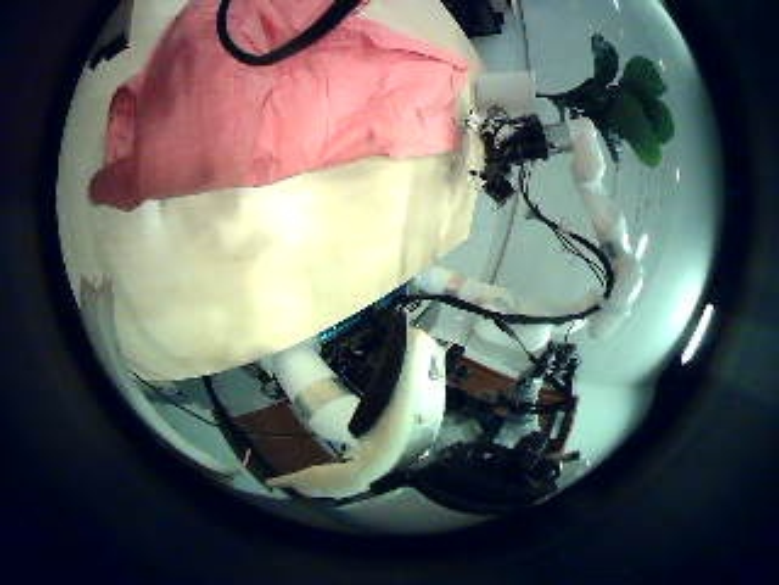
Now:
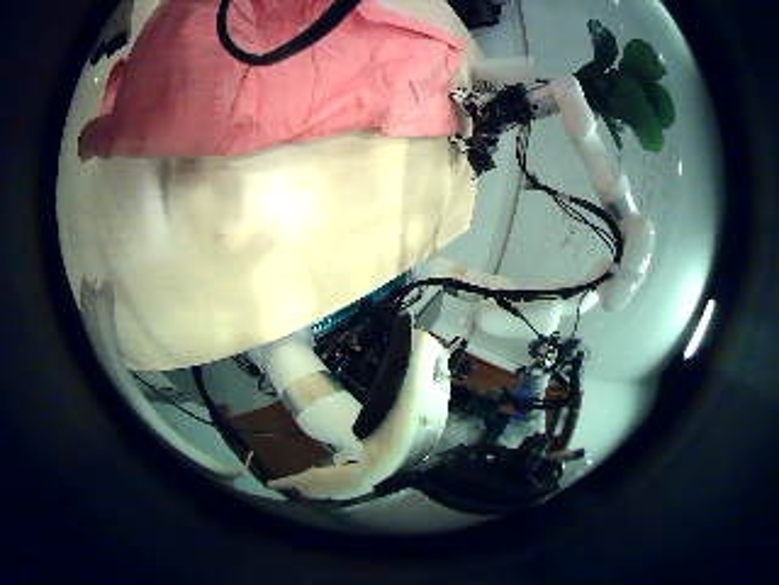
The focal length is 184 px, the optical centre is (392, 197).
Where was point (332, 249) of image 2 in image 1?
[339, 265]
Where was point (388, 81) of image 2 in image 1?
[397, 109]
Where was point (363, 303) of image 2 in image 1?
[366, 312]
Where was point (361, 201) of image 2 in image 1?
[367, 219]
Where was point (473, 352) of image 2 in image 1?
[470, 356]
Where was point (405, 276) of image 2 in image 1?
[404, 287]
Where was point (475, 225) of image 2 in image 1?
[474, 234]
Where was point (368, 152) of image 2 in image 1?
[375, 174]
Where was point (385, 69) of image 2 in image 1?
[395, 96]
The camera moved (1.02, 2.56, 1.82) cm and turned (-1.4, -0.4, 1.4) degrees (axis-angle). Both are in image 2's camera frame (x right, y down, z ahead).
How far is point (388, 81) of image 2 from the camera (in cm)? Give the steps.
Match in image 1: (397, 109)
Lens distortion: too large to triangulate
Estimated depth ≈ 20.5 cm
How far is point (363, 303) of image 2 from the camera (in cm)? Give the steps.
Match in image 1: (366, 312)
Lens distortion: too large to triangulate
Estimated depth ≈ 42.7 cm
